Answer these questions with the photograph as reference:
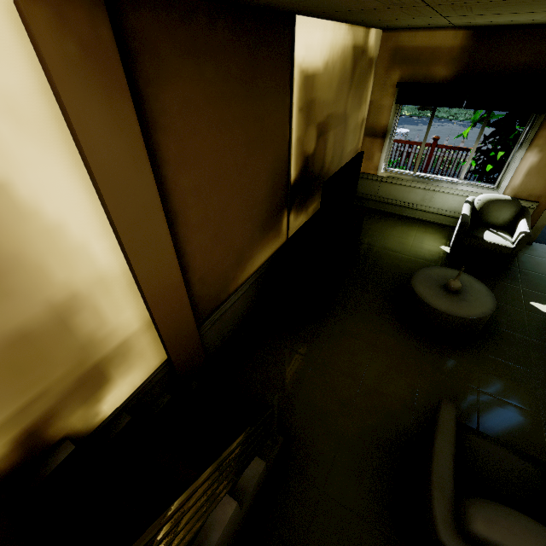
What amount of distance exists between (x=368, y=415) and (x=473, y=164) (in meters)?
5.31

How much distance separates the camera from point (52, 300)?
50.8 inches

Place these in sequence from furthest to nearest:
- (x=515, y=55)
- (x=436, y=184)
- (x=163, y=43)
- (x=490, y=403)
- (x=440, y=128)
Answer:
(x=440, y=128) > (x=436, y=184) > (x=515, y=55) > (x=490, y=403) > (x=163, y=43)

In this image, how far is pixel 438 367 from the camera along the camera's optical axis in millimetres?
2859

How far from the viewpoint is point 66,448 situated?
155 cm

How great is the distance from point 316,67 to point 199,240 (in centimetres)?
219

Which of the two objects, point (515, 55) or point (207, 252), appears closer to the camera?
point (207, 252)

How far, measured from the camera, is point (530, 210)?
4.37 m

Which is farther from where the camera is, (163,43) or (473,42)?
(473,42)

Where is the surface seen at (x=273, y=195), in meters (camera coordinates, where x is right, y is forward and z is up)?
(0.00, 2.82, 0.80)

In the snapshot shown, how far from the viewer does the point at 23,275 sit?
116 centimetres

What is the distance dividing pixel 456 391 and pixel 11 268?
3452 mm

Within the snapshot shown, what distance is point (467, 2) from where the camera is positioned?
66.6 inches

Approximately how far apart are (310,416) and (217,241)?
178cm

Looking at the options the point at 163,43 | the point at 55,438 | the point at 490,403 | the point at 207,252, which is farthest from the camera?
the point at 490,403

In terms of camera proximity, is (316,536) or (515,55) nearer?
(316,536)

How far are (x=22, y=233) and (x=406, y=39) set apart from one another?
5.31 meters

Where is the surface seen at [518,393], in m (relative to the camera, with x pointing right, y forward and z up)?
(2.37, 2.63, -1.17)

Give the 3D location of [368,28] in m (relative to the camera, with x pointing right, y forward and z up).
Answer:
(1.27, 3.62, 3.24)

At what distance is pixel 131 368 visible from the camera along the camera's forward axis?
1870 millimetres

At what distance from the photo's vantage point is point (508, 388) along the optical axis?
2.68 metres

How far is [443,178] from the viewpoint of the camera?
478 centimetres

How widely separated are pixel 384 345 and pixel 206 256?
2.21m
